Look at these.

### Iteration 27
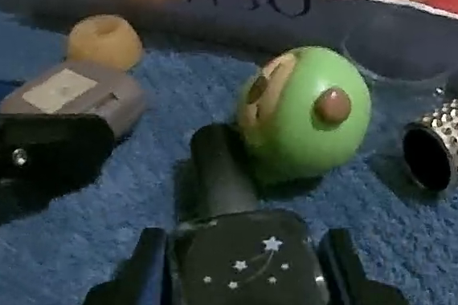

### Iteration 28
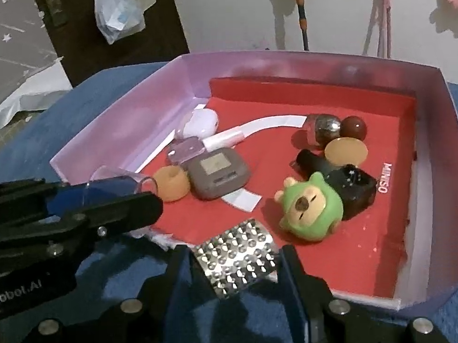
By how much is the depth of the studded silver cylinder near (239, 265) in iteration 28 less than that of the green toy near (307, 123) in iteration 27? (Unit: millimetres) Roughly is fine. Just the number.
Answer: 33
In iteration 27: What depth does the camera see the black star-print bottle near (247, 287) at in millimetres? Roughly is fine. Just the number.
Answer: 95
